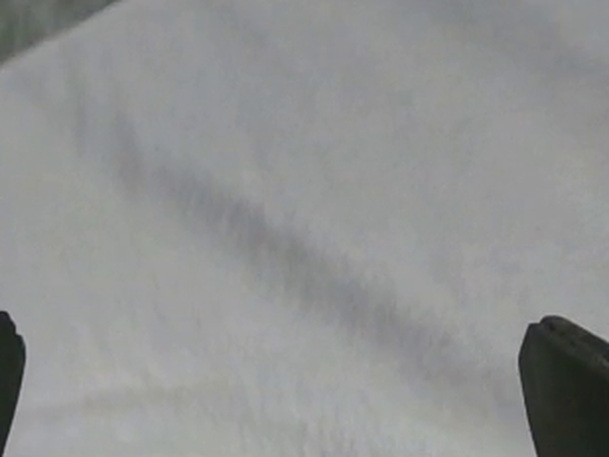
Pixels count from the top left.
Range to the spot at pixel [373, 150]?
Approx. 257 millimetres

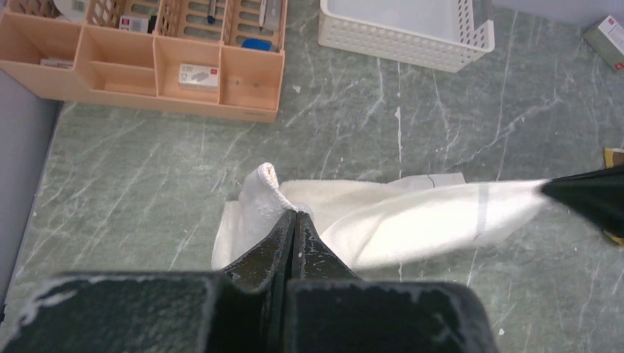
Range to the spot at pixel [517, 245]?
Approx. 535 millimetres

